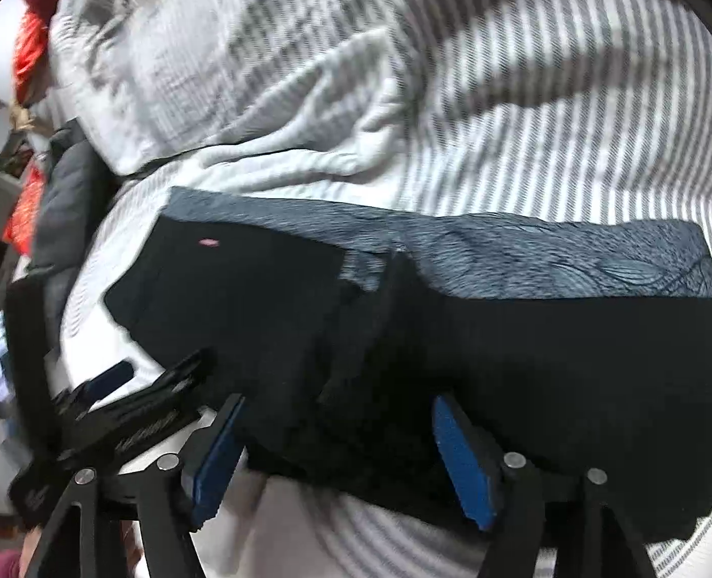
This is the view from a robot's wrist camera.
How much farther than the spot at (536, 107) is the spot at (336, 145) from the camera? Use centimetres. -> 12.3
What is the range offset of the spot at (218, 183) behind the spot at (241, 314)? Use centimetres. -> 13.2
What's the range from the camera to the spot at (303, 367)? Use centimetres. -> 20.2
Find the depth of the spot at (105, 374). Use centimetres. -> 18.3
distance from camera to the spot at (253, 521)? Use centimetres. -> 19.7
